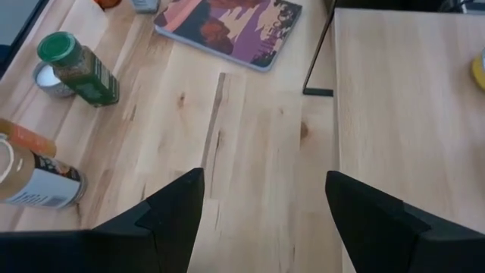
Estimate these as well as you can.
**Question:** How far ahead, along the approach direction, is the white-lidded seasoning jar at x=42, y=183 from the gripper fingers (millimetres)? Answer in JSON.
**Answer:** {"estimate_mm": 131}

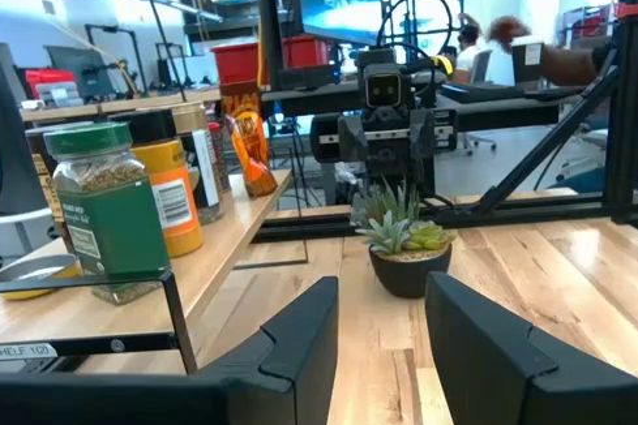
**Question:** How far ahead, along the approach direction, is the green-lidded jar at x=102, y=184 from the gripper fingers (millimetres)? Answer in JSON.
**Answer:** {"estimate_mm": 137}

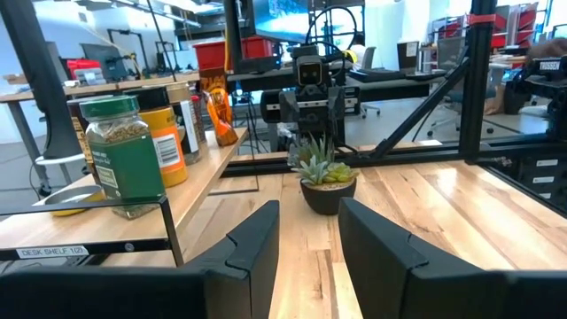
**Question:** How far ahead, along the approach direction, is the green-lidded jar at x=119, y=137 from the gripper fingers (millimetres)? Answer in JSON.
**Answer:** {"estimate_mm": 137}

